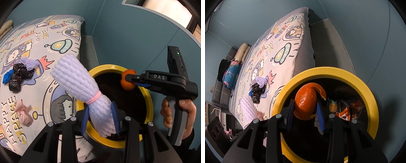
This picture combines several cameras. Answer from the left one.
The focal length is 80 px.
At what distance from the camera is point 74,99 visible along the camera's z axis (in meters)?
0.24

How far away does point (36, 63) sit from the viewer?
0.24 m

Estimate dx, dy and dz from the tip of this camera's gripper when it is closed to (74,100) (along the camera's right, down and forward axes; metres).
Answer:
(-0.084, 0.015, 0.108)

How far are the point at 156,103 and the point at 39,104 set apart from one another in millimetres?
481

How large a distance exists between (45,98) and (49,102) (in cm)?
2.2

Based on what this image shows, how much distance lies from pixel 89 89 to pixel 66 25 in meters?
0.80

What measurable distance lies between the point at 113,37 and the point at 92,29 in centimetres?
102.7

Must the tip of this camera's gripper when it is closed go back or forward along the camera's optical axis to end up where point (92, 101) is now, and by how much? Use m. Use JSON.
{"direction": "back", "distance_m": 0.030}

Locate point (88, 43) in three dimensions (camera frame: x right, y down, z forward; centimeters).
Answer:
(-21.8, -78.3, 128.6)

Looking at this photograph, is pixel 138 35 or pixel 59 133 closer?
pixel 59 133

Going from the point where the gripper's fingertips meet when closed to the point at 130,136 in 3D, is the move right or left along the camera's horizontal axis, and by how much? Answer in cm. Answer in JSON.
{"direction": "right", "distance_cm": 2.5}

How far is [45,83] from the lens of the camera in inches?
8.85

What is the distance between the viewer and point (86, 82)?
0.10m

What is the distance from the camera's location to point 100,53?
1009mm

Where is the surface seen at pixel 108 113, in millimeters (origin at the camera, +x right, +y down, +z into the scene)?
(11, 40, 105)

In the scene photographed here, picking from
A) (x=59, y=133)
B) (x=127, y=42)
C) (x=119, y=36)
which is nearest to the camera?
(x=59, y=133)

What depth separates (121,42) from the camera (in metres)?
0.56

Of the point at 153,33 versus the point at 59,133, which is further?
the point at 153,33

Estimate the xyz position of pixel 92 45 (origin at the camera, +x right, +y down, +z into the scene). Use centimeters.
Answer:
(-15.9, -72.8, 127.0)

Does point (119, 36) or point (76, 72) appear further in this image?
point (119, 36)

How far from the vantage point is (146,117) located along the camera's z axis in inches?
8.78

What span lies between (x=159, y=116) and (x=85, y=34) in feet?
5.94

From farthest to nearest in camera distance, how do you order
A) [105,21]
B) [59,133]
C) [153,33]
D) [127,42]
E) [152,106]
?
[105,21]
[127,42]
[153,33]
[152,106]
[59,133]

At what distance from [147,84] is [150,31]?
1.187 feet

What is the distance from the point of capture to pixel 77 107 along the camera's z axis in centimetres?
16.1

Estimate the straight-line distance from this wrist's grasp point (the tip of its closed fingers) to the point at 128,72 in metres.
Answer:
0.13
